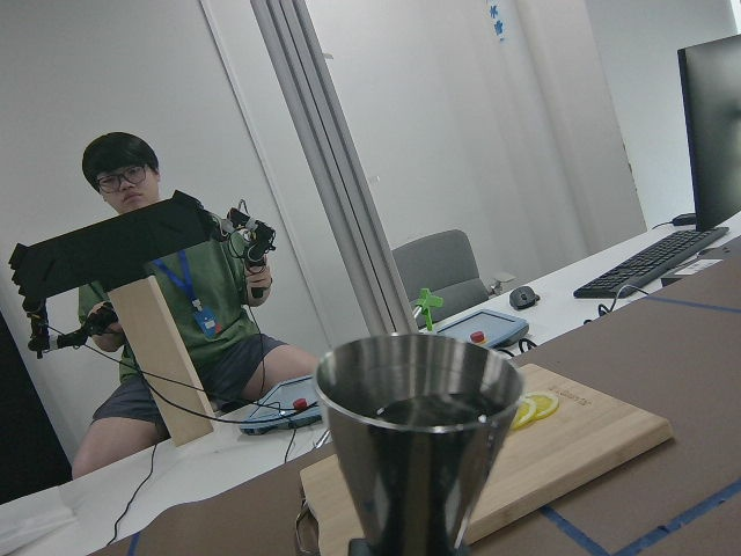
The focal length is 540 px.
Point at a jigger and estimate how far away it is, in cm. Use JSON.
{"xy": [410, 451], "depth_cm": 16.6}
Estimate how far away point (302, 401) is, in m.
1.10
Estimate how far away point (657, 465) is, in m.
0.46
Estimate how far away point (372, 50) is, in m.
2.65
